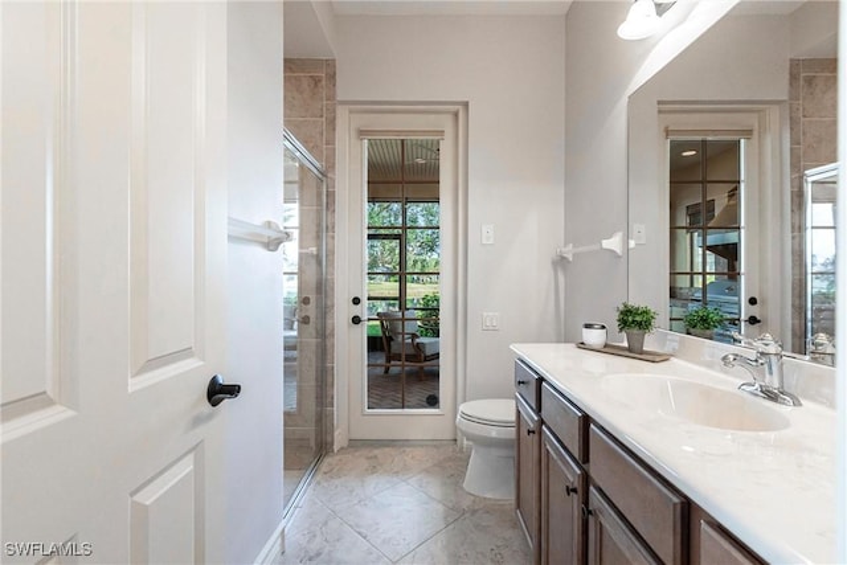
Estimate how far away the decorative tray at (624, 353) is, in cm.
162.6
